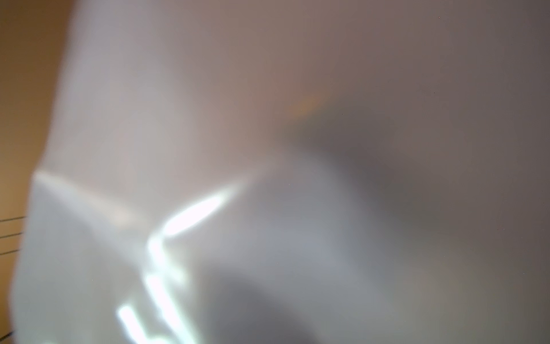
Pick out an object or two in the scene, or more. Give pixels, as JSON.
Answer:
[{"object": "bag", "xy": [268, 178]}]

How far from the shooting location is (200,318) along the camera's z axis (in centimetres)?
11.2

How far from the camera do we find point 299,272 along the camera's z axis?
0.10 m

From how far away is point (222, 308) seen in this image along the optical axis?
0.225 ft

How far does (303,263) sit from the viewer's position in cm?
9.9

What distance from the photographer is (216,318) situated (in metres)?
0.06

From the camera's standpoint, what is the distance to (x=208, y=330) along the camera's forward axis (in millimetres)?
60

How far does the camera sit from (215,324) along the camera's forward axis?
0.06 m

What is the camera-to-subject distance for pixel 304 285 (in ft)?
0.26
